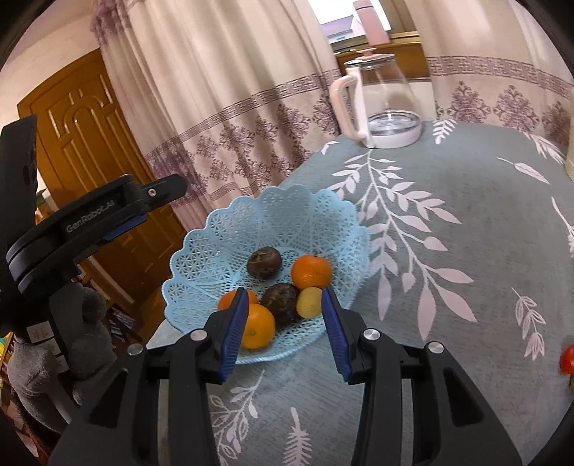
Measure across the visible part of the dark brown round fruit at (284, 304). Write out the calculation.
Real size ≈ 4.1 cm
Opposite edges: (272, 285), (296, 322)
Size in pixels = √((296 - 272)² + (322 - 285)²) = 44 px
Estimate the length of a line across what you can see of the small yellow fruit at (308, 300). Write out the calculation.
Real size ≈ 2.8 cm
Opposite edges: (308, 319), (309, 287)
Size in pixels = √((309 - 308)² + (319 - 287)²) = 32 px
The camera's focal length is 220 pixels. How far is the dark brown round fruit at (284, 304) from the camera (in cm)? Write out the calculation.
Depth = focal length × real size / size in pixels = 220 × 4.1 / 44 = 20.5 cm
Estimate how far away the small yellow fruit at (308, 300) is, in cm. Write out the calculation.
Depth = focal length × real size / size in pixels = 220 × 2.8 / 32 = 19.2 cm
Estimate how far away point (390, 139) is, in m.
0.367
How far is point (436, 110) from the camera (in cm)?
39.6
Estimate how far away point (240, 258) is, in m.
0.284
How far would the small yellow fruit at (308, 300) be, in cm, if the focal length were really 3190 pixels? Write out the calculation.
Depth = focal length × real size / size in pixels = 3190 × 2.8 / 32 = 279.1 cm
